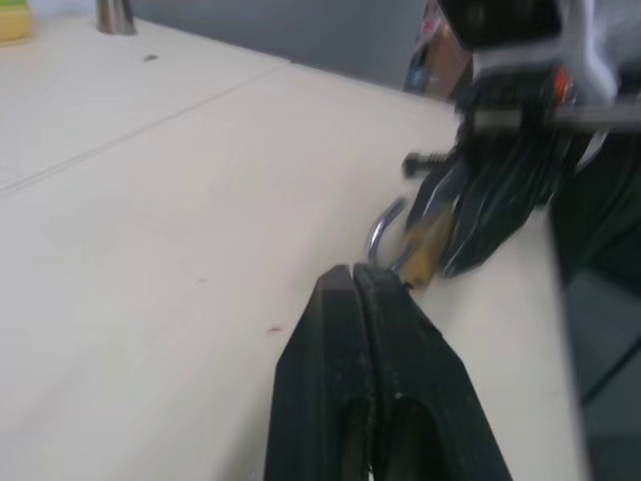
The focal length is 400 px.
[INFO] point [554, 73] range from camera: 146 mm.
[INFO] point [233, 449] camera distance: 158 mm.
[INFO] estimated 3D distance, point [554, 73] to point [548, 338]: 160 mm.
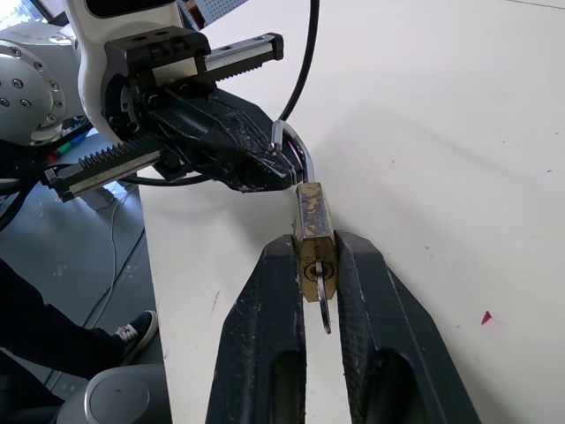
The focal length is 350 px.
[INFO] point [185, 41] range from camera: 142 mm.
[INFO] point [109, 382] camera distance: 337 mm.
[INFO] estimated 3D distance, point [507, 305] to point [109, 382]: 348 mm.
